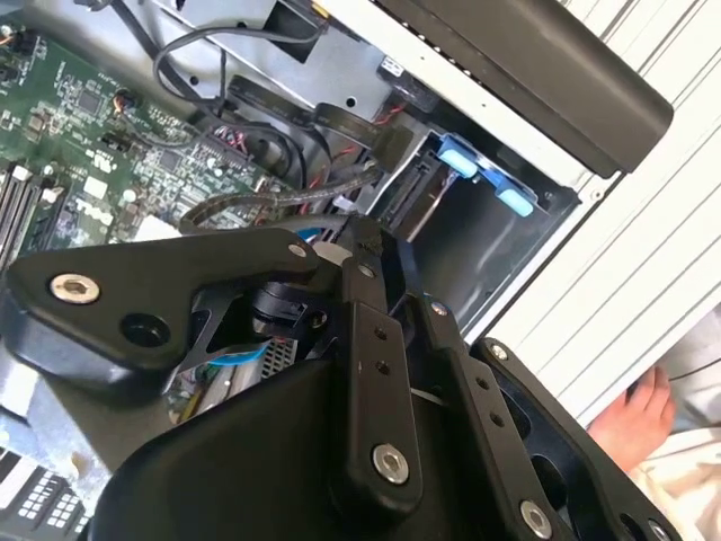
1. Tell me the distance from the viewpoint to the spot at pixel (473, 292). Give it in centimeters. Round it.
Approximately 23 centimeters
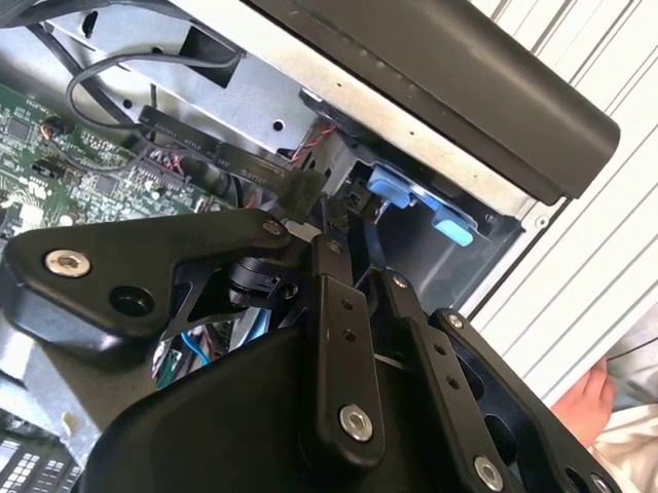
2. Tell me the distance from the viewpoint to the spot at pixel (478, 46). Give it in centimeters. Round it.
Approximately 12 centimeters
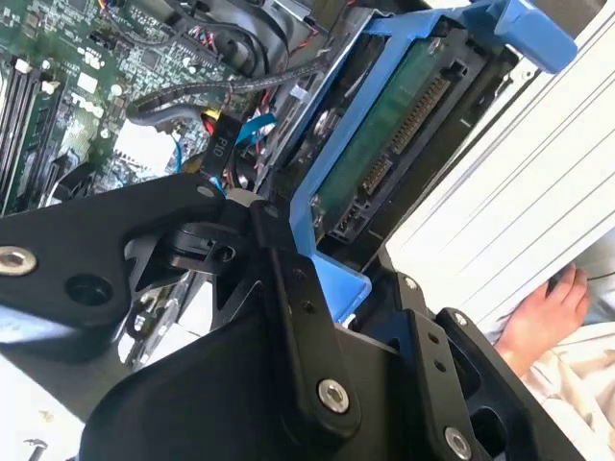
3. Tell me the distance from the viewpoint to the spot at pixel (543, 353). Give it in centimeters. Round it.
Approximately 62 centimeters
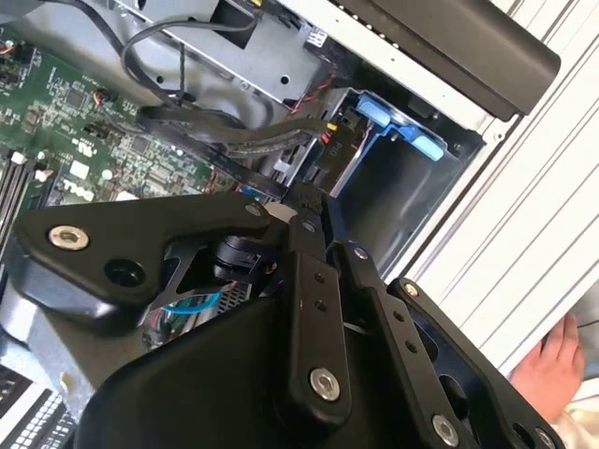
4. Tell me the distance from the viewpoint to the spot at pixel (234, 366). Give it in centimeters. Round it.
Approximately 7 centimeters
